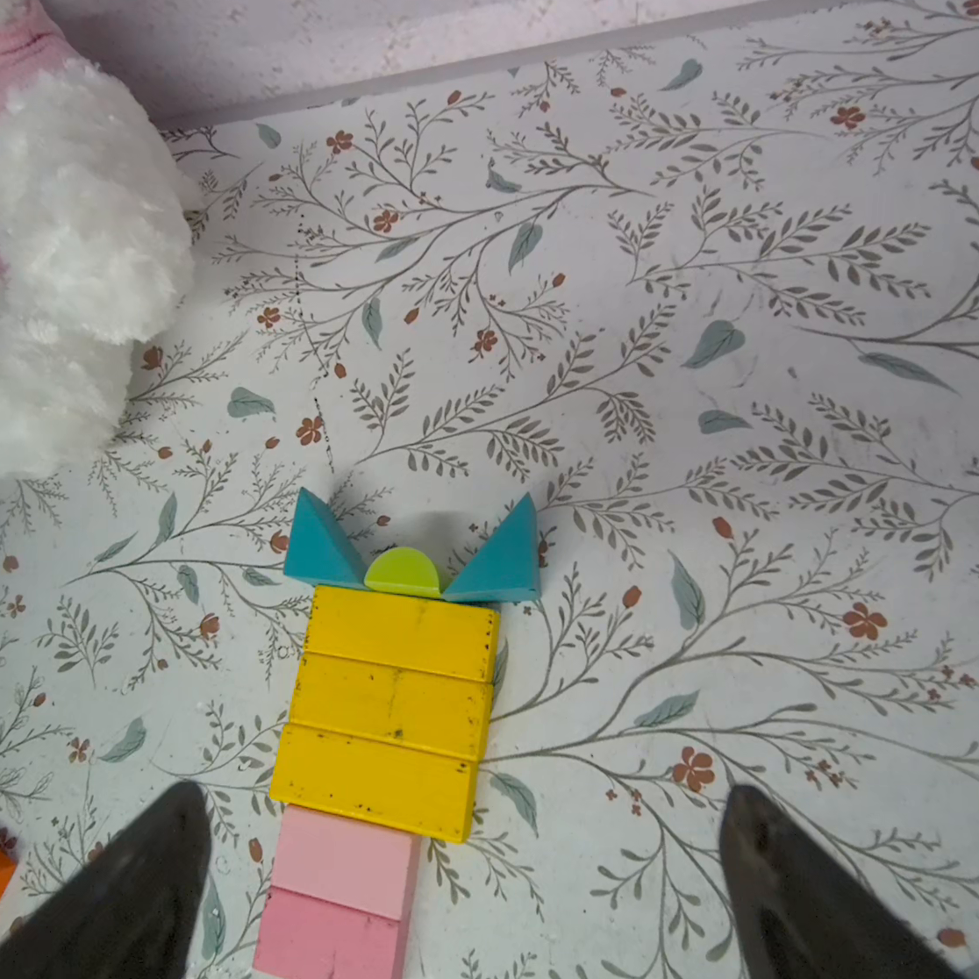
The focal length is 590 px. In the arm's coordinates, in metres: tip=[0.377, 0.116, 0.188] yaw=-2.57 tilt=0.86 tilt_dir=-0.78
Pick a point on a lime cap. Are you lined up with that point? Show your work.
Lime cap: at (404, 574)
Going straight down, the gripper lands at: (565, 769)
Gap right in the picture ~ -0.065 m
Gap up in the picture ~ 0.075 m
Picture right, in the arm's axes = (cos(yaw), sin(yaw)) = (cos(-2.57), sin(-2.57)) = (-0.841, -0.541)
Picture up, in the arm's axes = (-sin(yaw), cos(yaw)) = (0.541, -0.841)
Move = gap right * picture right + gap up * picture up = -0.065 * (-0.841, -0.541) + 0.075 * (0.541, -0.841) = (0.095, -0.028) m
New position = tip + move = (0.377, 0.116) + (0.095, -0.028) = (0.472, 0.088) m
Length of the move = sqrt(0.095**2 + (-0.028)**2) = 0.099 m
Lined up (within 0.02 m)? 0.099 >= 0.02, so no
